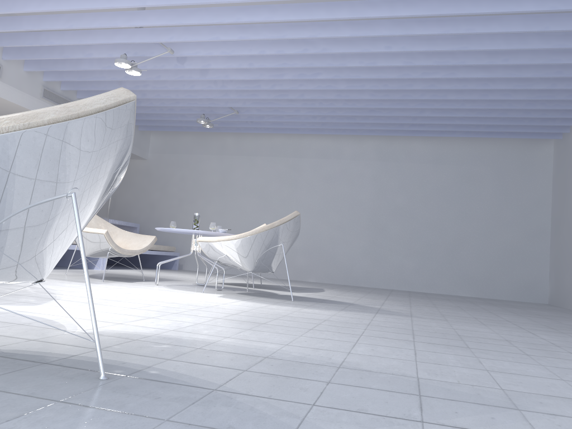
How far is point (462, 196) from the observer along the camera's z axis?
26.2 feet

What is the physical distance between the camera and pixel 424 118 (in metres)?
7.14

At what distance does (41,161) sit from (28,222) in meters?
0.18

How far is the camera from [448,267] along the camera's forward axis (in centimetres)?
793

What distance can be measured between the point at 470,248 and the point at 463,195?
33.5 inches

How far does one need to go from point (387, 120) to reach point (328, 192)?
1.78 m

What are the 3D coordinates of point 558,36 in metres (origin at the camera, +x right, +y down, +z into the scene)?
(2.48, -1.62, 4.51)

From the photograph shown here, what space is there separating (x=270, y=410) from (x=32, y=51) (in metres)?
6.11

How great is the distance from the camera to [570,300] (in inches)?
257

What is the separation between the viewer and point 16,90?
6.23 metres

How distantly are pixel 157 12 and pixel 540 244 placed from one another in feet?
21.0

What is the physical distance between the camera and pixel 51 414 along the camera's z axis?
965mm

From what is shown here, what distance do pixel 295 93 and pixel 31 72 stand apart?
3.45 metres

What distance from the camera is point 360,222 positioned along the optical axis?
8344 millimetres

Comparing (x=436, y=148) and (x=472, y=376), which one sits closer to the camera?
(x=472, y=376)

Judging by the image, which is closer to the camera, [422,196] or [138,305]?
[138,305]

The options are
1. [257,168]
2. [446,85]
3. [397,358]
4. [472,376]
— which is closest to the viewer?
[472,376]

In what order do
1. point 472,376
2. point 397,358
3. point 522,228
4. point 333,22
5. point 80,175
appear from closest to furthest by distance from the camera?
point 80,175
point 472,376
point 397,358
point 333,22
point 522,228

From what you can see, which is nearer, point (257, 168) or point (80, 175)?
point (80, 175)

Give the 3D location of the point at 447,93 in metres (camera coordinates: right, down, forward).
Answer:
(1.98, -1.49, 6.07)

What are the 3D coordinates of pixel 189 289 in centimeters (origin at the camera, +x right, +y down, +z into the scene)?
(-88, 68, 449)

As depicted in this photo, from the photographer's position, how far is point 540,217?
7.69m

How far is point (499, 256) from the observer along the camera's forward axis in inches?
306
